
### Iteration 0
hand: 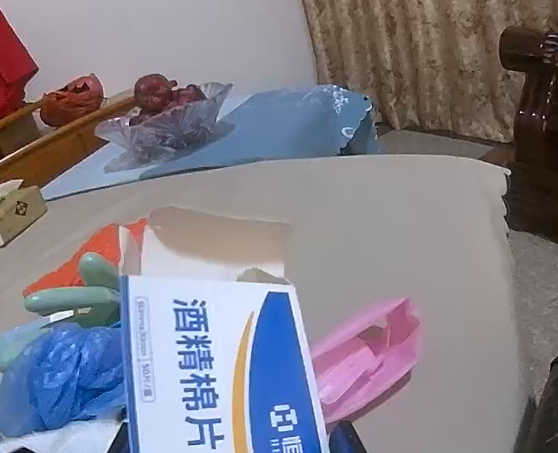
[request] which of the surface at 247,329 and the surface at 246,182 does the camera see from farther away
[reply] The surface at 246,182
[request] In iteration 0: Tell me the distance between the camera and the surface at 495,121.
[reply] About 190.9 centimetres
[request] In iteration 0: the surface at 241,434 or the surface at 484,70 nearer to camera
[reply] The surface at 241,434

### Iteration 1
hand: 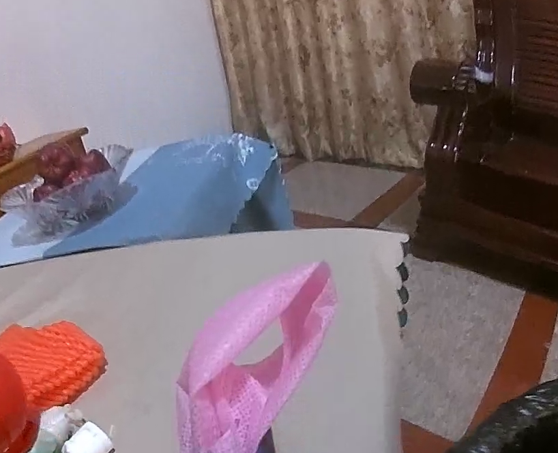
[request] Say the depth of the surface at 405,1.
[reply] About 175.5 centimetres
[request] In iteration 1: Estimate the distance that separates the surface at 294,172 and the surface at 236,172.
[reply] About 135.5 centimetres
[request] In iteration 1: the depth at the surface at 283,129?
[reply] About 249.3 centimetres
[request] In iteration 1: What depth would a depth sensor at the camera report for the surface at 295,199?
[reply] About 193.8 centimetres
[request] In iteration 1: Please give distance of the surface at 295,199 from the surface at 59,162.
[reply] About 135.4 centimetres
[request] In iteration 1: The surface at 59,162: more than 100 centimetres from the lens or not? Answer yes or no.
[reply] No
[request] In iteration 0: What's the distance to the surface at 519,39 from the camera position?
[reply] About 97.2 centimetres
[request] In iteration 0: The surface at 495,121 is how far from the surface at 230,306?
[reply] About 219.5 centimetres
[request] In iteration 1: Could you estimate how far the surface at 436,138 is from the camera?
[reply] About 120.5 centimetres
